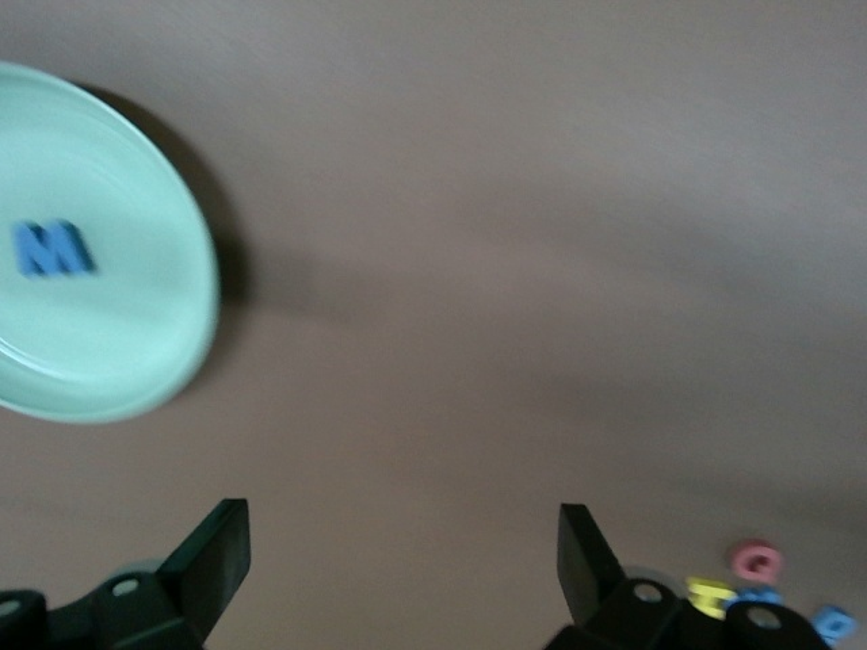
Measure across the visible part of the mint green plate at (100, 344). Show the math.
Actual span: about 18.1 cm
Edge pixels: (109, 107), (109, 420)
Span in pixels = 420 - 107 = 313 px
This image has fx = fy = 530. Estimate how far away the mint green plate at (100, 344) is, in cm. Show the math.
Distance = focal length * actual span / span in pixels = 530 * 18.1 / 313 = 30.6 cm
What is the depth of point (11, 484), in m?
0.373
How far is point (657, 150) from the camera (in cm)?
29.3
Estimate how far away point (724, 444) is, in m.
0.362
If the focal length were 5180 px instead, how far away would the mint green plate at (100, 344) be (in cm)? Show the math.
Distance = focal length * actual span / span in pixels = 5180 * 18.1 / 313 = 299.5 cm
